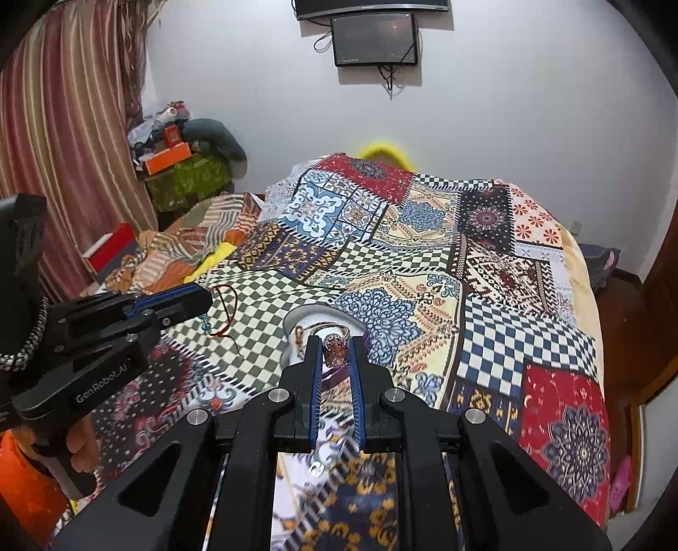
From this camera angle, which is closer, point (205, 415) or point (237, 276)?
point (205, 415)

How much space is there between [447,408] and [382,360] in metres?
0.091

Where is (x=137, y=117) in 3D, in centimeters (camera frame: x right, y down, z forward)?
(-146.7, -123.6, 127.3)

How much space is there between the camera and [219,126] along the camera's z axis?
4.161ft

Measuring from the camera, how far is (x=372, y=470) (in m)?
0.164

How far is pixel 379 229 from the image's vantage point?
1.772 feet

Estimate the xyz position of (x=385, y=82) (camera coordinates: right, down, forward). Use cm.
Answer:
(26.6, -95.5, 98.1)

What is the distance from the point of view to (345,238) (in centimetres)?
51.8

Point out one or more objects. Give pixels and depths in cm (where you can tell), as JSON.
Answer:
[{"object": "patchwork bedspread", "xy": [423, 271], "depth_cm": 36.6}, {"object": "white tray", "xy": [313, 318], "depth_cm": 30.7}, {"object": "ring", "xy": [336, 350]}, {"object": "red cord bracelet", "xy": [220, 311]}]

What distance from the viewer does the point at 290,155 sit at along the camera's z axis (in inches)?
56.57

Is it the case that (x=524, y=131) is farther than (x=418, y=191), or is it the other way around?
(x=524, y=131)

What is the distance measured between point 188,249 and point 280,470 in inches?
35.92

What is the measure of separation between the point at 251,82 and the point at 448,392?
168.3 centimetres

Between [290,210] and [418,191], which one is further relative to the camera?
[418,191]

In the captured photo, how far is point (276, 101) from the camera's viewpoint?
3.974ft

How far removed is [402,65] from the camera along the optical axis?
2.891 feet

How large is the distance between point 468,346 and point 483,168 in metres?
1.240

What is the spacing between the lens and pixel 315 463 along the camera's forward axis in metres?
0.174
